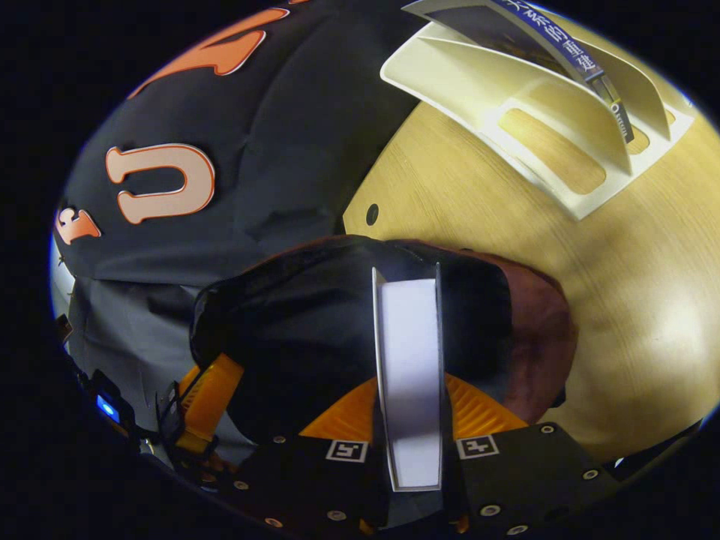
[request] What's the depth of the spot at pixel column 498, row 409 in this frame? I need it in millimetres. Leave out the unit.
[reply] 77
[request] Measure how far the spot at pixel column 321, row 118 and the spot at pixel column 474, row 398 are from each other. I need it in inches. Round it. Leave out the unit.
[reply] 20
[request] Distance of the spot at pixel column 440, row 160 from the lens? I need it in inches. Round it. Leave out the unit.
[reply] 14
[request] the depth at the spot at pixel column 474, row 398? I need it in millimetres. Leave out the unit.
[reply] 91
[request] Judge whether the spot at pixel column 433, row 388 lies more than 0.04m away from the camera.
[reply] yep
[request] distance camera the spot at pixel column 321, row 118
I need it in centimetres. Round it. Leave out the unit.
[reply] 38
